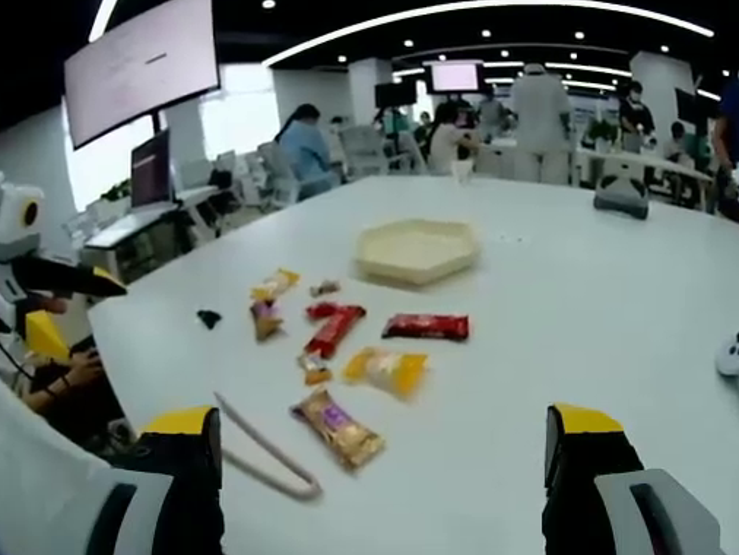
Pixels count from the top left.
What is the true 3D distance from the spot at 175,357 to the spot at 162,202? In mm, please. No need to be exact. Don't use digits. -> six hundred fifty-six millimetres
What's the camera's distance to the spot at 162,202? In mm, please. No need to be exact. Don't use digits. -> seven hundred sixty-five millimetres
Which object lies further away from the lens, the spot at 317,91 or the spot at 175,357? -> the spot at 317,91
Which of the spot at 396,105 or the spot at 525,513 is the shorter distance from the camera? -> the spot at 525,513
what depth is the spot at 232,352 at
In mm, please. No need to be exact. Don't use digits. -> three hundred thirty-nine millimetres
